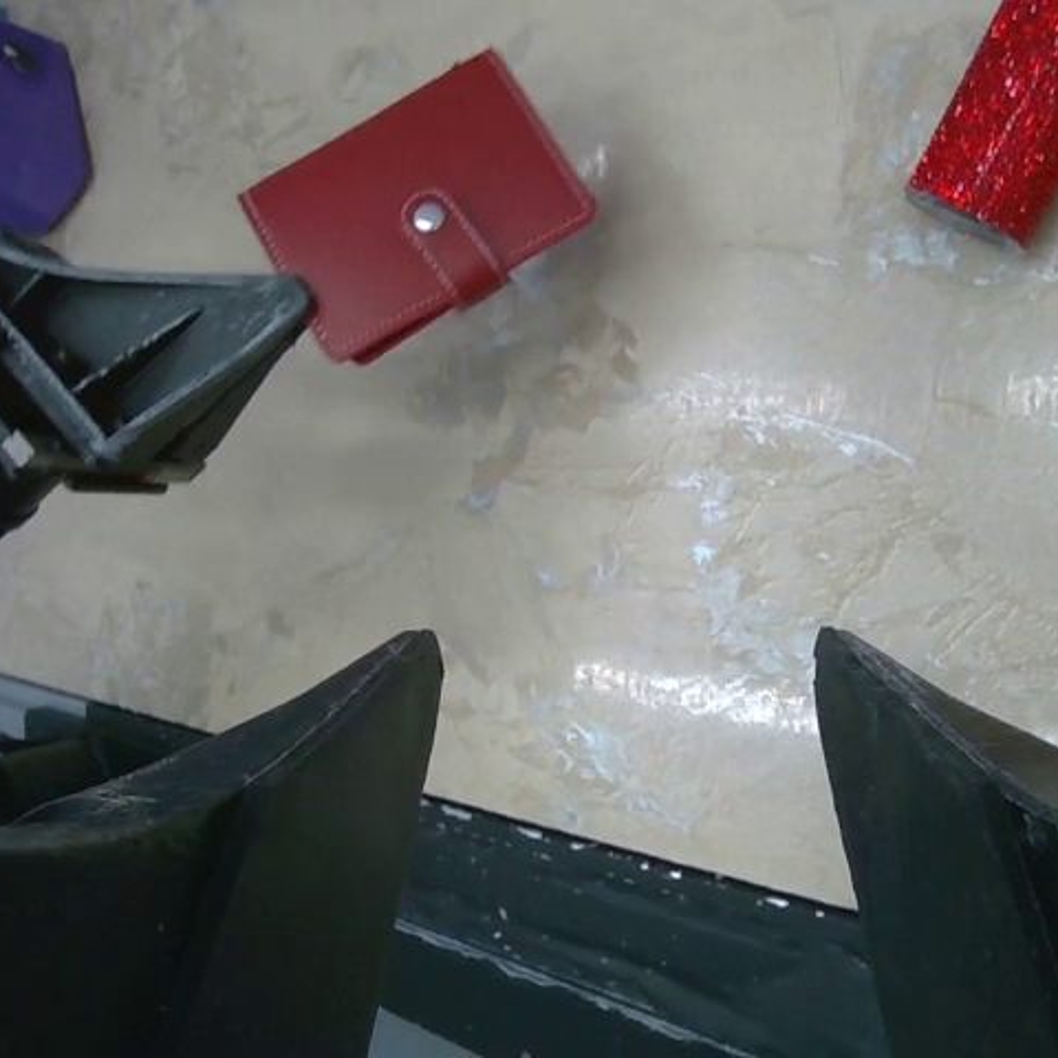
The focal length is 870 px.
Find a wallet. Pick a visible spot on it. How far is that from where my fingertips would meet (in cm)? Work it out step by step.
Where the fingertips would meet: pixel (622, 646), depth: about 14.9 cm
Wallet: pixel (404, 221), depth: about 28.5 cm
Forward = object depth - fingertip depth = 28.5 - 14.9 = 13.6 cm
Right of the fingertips: about -7.3 cm
Down from the fingertips: about -12.4 cm
Straight-line distance = sqrt(forward^2 + right^2 + down^2) = sqrt(13.6^2 + (-7.3)^2 + (-12.4)^2) = 19.8 cm
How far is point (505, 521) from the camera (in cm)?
37.7
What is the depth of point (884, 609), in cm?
29.1
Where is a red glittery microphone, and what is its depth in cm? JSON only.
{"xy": [1050, 65], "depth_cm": 22.4}
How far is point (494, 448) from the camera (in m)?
0.38
